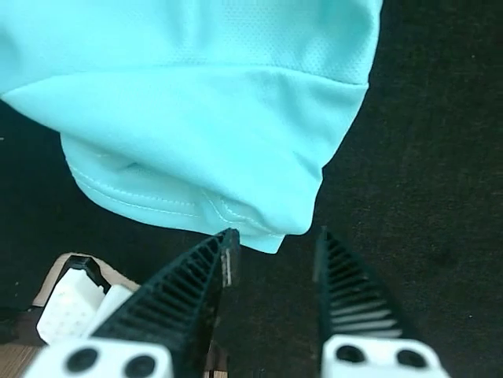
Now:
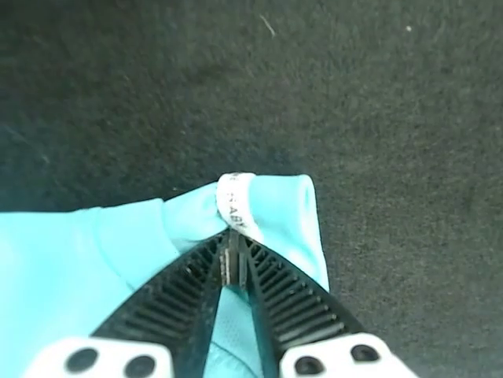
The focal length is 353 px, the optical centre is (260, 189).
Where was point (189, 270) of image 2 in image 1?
on the gripper
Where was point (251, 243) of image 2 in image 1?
moved
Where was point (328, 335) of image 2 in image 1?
on the gripper
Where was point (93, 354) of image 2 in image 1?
on the gripper
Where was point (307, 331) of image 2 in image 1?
on the gripper
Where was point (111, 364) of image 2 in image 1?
on the gripper
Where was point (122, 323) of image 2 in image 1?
on the gripper
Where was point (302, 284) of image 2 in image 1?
on the gripper
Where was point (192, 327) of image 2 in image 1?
on the gripper
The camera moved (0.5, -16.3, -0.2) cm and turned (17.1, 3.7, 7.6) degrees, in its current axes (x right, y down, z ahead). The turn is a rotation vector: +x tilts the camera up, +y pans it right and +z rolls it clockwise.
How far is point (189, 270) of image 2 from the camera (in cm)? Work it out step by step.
Match in image 1: it moves with the camera, so can't triangulate
Depth by eye ≈ 10.9 cm
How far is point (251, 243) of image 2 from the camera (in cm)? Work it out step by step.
Match in image 1: it moved, so can't triangulate
Depth by eye ≈ 12.7 cm
